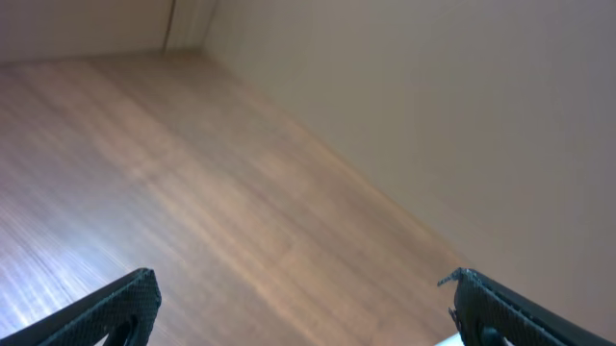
Operator: i need the depth for the point at (375,120)
I need it in mm.
Robot: 630
Operator: i need the depth for the point at (66,195)
I need it in mm.
Robot: 347
Operator: i need the depth for the point at (43,116)
I need it in mm.
Robot: 400
Operator: i need the depth for the point at (372,95)
I need it in mm.
Robot: 615
Operator: i need the depth for the point at (465,181)
I need it in mm.
Robot: 590
